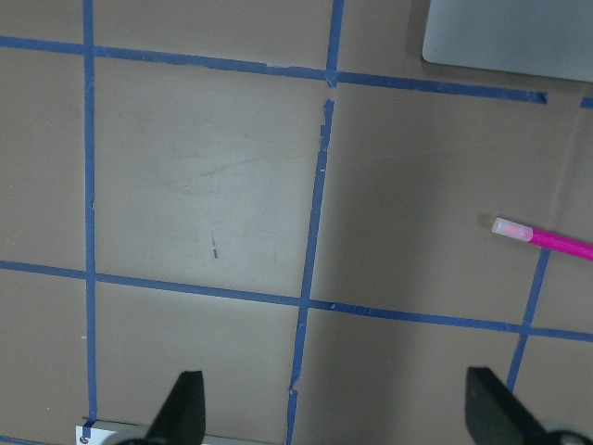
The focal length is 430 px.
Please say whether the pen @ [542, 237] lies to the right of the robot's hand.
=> Yes
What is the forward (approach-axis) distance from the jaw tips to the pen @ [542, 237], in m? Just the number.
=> 0.268
